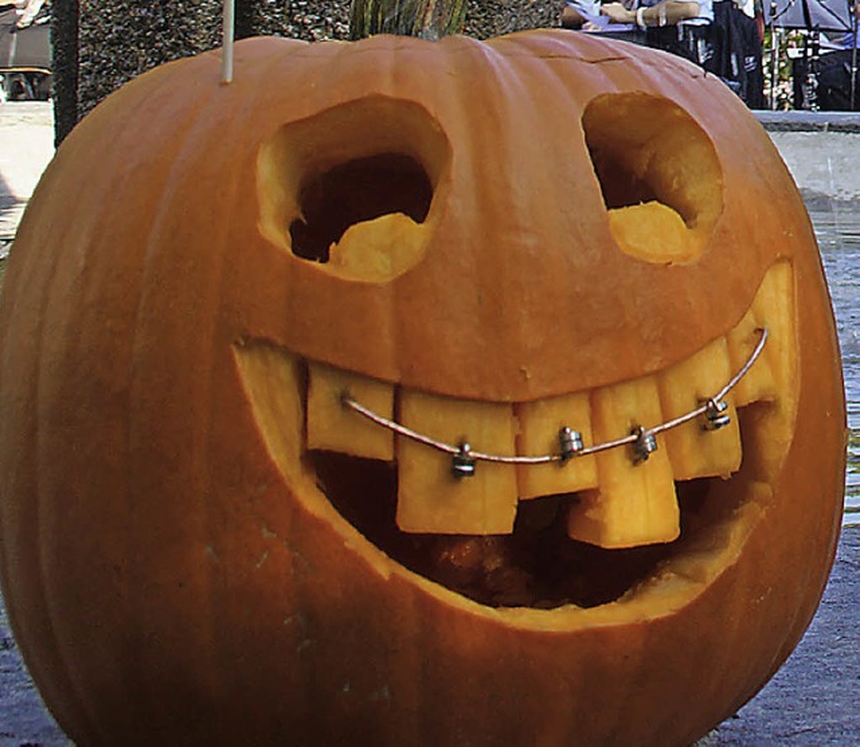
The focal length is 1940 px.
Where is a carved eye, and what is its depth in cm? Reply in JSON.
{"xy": [354, 187], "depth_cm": 173.4}
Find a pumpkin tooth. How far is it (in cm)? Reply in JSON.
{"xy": [625, 478], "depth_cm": 158.7}
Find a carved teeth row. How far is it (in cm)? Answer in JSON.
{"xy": [536, 430], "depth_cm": 156.4}
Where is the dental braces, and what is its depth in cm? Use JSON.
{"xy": [574, 438], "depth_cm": 155.4}
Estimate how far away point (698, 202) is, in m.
1.691
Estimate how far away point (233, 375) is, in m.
1.561
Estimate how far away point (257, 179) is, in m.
1.605
